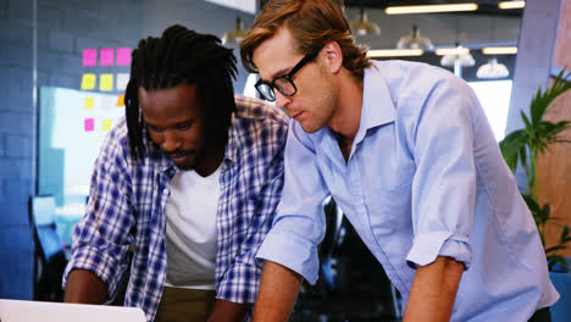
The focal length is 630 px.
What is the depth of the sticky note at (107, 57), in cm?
475.8
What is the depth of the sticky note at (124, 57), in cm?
477.0
